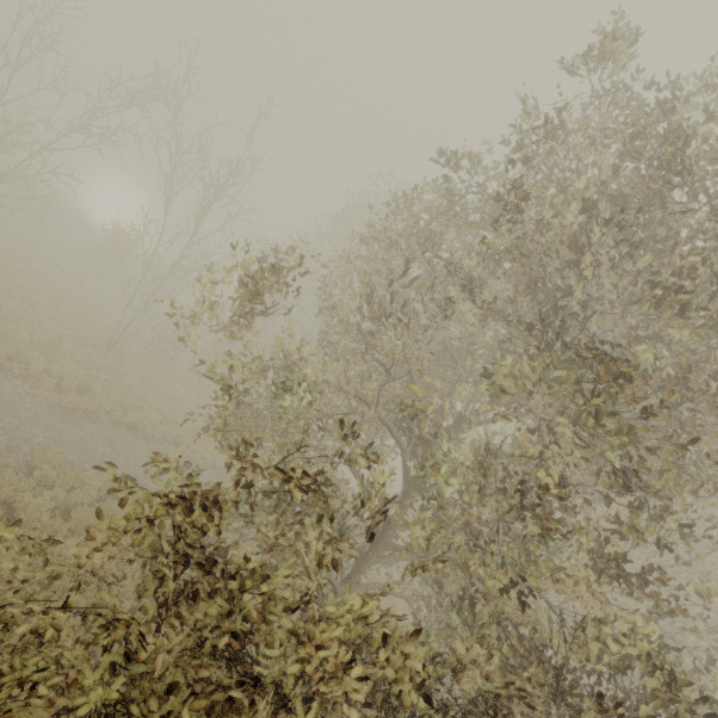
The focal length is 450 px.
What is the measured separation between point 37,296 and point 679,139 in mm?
19076

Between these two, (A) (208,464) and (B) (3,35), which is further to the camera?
(B) (3,35)

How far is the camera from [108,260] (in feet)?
82.2

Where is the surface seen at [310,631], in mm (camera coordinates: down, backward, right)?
(2032, -3224, -364)

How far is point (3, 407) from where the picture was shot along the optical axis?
1098cm

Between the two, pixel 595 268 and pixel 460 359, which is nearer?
pixel 595 268

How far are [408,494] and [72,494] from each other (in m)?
7.61

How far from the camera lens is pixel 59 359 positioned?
14.1 metres

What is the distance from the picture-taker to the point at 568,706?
215 inches

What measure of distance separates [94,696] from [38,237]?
2637cm

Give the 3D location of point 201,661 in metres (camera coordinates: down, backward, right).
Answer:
(2.46, -3.48, -1.29)

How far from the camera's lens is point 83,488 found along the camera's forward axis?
33.1 feet

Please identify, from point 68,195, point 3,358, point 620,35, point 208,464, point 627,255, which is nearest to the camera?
point 627,255

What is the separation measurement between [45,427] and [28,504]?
3275 millimetres

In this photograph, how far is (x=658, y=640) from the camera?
15.1 ft

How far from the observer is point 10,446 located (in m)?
10.1

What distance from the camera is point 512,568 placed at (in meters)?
4.03

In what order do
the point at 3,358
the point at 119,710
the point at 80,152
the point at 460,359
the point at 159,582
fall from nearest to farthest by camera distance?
the point at 119,710, the point at 159,582, the point at 460,359, the point at 3,358, the point at 80,152

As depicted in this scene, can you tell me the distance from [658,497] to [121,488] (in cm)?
506

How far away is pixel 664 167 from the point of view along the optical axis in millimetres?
4755

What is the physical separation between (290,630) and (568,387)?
135 inches

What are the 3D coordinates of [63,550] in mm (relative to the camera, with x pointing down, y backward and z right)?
(3621, -8086, -5571)
